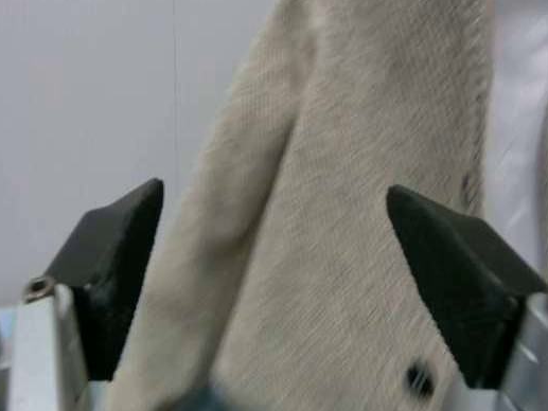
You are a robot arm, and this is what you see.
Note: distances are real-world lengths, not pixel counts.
As the crow flies, the spot at pixel (x=5, y=214) to the spot at pixel (x=76, y=7) is 264 mm.
The camera sees the spot at pixel (x=76, y=7) at a depth of 468 mm.
Looking through the camera, the spot at pixel (x=5, y=214) is about 499 mm away.
From the viewpoint of this photo, the spot at pixel (x=135, y=150) is 537 mm away.
The spot at pixel (x=126, y=138) is at a depth of 529 mm.
The range from the camera to the spot at pixel (x=193, y=37) is 525 mm.
